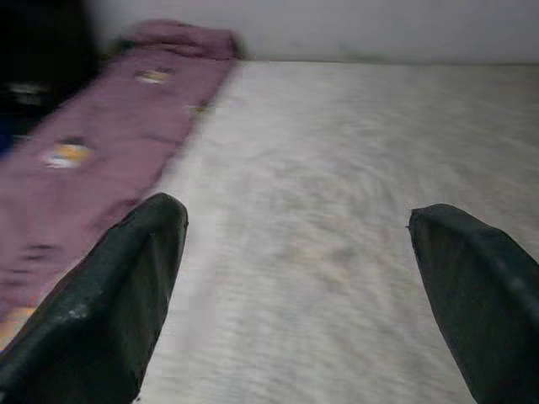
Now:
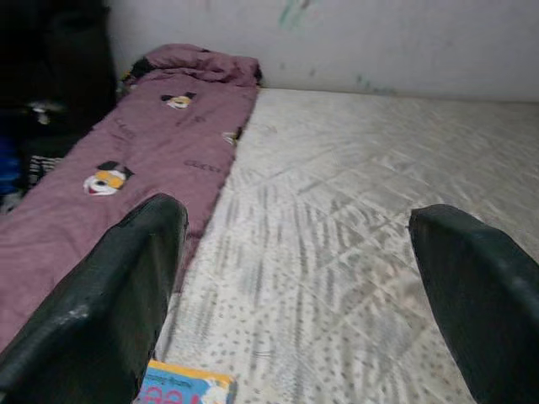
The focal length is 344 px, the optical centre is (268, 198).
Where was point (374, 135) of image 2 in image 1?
[345, 103]
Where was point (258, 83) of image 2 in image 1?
[233, 56]
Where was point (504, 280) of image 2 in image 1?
on the gripper
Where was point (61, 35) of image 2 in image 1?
[29, 14]
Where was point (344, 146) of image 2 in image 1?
[310, 116]
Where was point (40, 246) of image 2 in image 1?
out of view
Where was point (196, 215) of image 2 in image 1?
[137, 184]
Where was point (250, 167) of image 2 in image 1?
[208, 139]
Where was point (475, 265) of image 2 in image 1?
on the gripper
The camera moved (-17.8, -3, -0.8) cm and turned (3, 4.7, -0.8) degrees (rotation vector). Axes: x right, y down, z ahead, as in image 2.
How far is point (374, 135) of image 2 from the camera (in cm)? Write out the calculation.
In image 1: (345, 103)
Lens distortion: small
With the camera's turn undone = (345, 103) rotated by (-3, -4.7, 0.8) degrees = (316, 124)
Disparity in x = 316 - 374 = -58 px
Pixels from centre = 316 - 268 = 48 px
Depth = (focal length × move right - pixels from centre × move ahead) / disparity = (344 × (-17.8) - 48 × (-0.8)) / (-58) = (-6123.2 - (-38.4)) / (-58) = -6084.8 / (-58) = 104.9 cm
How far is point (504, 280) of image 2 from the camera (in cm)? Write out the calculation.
In image 1: it moves with the camera, so can't triangulate
Depth ≈ 6.4 cm
